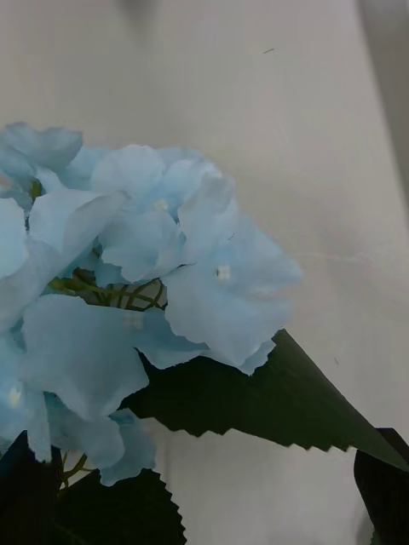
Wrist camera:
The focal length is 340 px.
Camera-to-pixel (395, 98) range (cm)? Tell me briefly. 16.2 cm, roughly.
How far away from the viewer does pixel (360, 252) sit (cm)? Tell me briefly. About 17.2 cm.
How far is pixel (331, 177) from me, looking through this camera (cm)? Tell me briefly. Roughly 17.0 cm.
